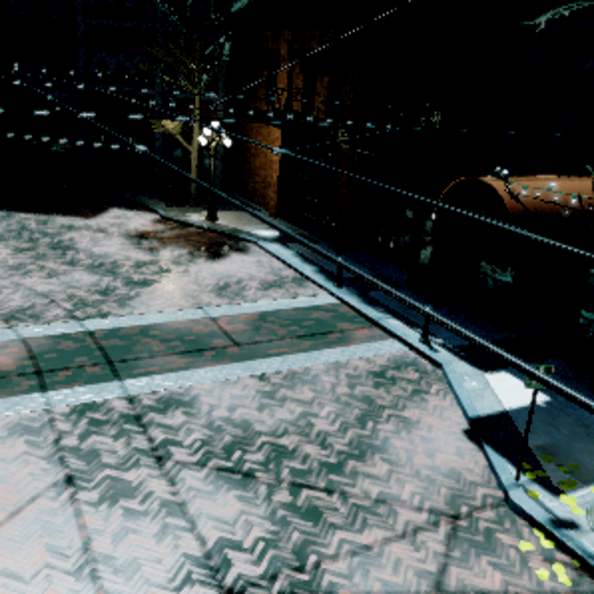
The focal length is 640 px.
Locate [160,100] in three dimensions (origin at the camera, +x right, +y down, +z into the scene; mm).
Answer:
(-6063, -8813, 28422)

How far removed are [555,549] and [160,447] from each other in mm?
5927

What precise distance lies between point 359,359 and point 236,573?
6.59 metres

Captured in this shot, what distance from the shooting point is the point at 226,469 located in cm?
978

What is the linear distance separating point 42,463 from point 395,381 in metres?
6.67

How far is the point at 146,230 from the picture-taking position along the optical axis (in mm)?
22624

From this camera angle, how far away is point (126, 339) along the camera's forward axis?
1385 centimetres

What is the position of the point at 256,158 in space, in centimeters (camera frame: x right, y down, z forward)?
(-167, -583, 2661)

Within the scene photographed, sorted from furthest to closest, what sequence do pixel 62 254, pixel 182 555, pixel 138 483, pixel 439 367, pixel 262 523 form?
pixel 62 254
pixel 439 367
pixel 138 483
pixel 262 523
pixel 182 555

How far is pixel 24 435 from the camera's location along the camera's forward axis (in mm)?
10262

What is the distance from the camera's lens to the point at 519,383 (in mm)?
12916

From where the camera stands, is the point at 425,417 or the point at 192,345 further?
the point at 192,345

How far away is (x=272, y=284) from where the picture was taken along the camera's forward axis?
18.0 m

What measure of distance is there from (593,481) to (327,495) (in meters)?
4.18

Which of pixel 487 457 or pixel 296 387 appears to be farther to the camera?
pixel 296 387

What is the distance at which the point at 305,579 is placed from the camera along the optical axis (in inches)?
308

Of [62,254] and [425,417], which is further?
[62,254]

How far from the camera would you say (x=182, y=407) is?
1139 cm

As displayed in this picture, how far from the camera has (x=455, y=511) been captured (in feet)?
30.2

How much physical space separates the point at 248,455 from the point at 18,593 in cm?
374

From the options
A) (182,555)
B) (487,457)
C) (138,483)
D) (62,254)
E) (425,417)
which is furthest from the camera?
(62,254)

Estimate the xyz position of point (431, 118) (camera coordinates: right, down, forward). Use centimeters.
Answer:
(364, -480, 1685)

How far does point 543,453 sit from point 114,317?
9.62m
